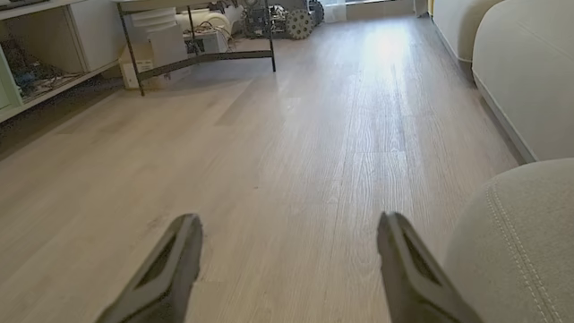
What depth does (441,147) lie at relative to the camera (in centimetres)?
133.2

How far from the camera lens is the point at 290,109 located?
71.78 inches

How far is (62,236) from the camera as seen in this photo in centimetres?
114.9

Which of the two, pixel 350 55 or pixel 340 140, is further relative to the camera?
pixel 350 55

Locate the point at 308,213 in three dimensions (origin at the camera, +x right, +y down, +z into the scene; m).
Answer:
(0.053, 0.129, 1.103)

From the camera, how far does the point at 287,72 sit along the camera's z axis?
234.6cm

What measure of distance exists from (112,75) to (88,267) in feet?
6.380

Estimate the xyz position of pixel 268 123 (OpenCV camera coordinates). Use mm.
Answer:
(-74, -149, 1719)

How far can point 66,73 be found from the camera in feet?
7.128

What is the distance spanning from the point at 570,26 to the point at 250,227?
88.8 centimetres

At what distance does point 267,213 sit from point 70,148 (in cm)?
103.3

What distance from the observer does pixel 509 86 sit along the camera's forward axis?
3.776 ft

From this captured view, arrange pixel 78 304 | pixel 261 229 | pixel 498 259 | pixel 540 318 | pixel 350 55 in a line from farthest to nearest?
pixel 350 55 > pixel 261 229 > pixel 78 304 > pixel 498 259 > pixel 540 318

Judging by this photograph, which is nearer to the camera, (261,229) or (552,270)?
(552,270)

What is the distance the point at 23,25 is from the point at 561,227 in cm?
243.6

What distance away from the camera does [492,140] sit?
1.316 meters

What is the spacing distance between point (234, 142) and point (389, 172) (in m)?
0.588

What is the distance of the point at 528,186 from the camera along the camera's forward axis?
1.501 feet

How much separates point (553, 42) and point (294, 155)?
2.505 feet

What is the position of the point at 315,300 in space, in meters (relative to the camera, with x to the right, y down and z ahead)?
(0.053, 0.258, 0.831)

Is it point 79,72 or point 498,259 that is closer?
point 498,259

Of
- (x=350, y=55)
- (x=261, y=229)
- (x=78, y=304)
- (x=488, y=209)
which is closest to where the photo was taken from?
(x=488, y=209)

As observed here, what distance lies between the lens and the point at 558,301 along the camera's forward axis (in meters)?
0.324
